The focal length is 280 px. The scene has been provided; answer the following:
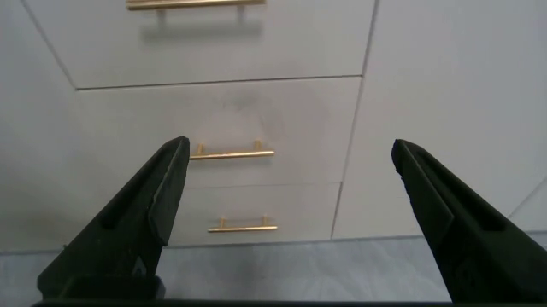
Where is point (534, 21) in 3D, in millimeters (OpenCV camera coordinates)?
(354, -176, 367)

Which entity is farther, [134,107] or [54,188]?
[54,188]

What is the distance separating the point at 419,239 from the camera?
0.759 meters

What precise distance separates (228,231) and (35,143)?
1.359 feet

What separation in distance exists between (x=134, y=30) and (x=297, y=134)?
28.9 cm

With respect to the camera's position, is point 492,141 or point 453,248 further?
point 492,141

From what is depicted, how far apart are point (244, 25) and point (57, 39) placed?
24.0 cm

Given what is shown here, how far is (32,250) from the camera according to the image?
0.821 metres

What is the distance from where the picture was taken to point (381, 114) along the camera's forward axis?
0.471 metres

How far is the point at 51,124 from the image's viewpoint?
45.1 centimetres

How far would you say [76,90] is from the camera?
0.408m

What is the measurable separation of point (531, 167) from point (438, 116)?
0.307 metres

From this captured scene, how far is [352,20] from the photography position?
0.358 m

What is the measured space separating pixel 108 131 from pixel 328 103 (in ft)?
1.209

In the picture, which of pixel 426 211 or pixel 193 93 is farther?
pixel 193 93

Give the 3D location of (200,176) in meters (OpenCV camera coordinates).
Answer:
(-0.142, 0.048, 0.560)

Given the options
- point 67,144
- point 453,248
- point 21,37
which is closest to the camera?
point 453,248

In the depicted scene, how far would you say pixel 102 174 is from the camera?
54.6 centimetres

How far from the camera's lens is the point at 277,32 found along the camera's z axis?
0.365m

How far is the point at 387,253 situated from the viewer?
0.730 metres

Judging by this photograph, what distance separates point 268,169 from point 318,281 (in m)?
0.348

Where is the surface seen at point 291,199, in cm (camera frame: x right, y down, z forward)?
(4.6, 10.6, 63.2)

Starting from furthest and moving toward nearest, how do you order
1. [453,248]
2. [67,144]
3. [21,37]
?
[67,144]
[21,37]
[453,248]
